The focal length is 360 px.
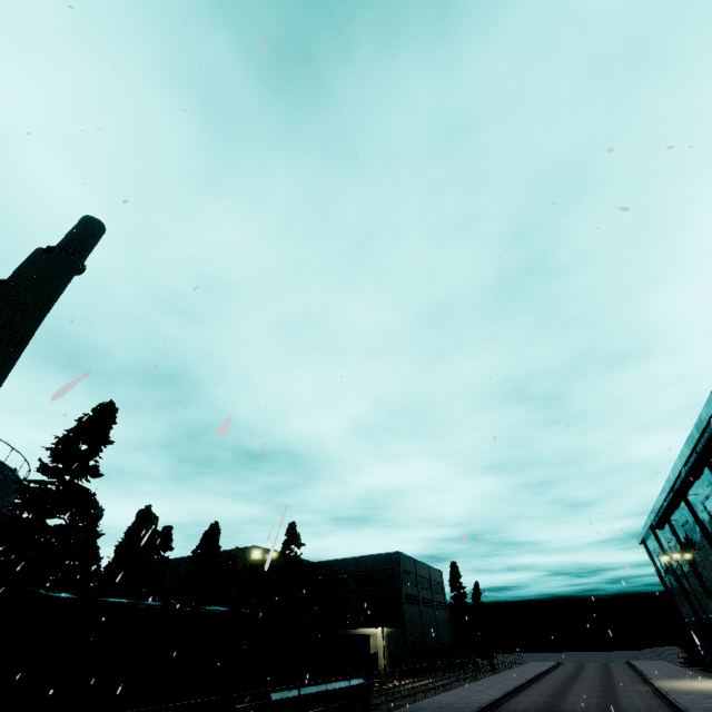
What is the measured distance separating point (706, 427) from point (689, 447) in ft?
14.3

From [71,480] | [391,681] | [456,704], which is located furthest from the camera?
[391,681]

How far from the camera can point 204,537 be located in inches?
1658

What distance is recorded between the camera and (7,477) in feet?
80.1

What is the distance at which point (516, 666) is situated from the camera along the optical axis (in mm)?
62281

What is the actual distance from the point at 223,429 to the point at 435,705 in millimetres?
35083

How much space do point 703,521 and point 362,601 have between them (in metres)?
45.3

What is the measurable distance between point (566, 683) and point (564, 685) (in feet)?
8.26

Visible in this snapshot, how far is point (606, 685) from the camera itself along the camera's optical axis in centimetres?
3519

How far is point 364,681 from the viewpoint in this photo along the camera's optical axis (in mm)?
24562

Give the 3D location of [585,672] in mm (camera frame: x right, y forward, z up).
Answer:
(31923, 49469, -43981)

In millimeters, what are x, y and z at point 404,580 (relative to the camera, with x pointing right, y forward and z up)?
(7757, 57062, -35932)

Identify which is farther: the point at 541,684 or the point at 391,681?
the point at 391,681

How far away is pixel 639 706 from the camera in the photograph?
24.2m

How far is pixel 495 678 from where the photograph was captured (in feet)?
141

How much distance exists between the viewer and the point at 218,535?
43125mm

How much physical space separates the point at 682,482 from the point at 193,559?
160ft

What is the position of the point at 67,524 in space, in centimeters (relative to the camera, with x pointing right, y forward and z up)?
(-1642, 2025, -959)

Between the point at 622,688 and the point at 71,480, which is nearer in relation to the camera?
the point at 71,480

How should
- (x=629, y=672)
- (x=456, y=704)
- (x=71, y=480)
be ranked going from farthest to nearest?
1. (x=629, y=672)
2. (x=456, y=704)
3. (x=71, y=480)

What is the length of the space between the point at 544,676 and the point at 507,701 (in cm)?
2519

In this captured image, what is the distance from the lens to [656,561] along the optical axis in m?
54.5

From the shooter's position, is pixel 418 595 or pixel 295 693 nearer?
pixel 295 693
